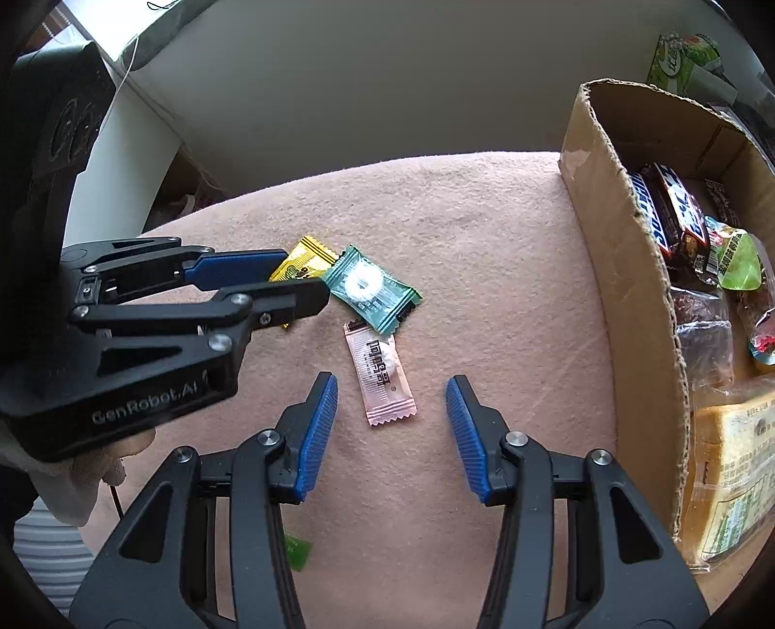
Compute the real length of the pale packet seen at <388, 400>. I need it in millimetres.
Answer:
It comes to about 47 millimetres.
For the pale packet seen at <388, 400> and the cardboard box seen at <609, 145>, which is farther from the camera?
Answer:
I'd go with the pale packet.
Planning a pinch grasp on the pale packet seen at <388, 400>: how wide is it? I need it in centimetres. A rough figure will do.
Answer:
Looks like 2 centimetres.
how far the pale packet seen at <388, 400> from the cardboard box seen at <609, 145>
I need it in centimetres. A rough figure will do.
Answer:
I get 14 centimetres.
